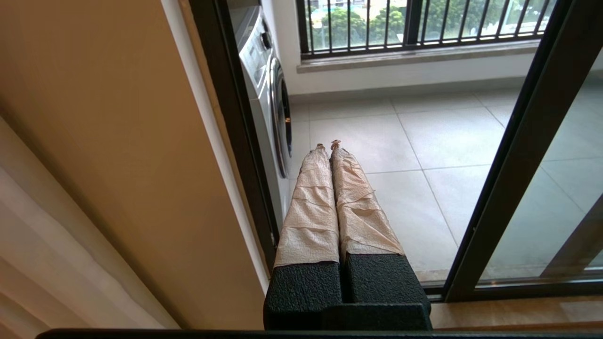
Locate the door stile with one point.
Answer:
(518,165)

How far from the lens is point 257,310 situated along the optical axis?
680 millimetres

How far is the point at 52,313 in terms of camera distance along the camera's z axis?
1.093 ft

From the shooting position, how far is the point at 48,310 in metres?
0.33
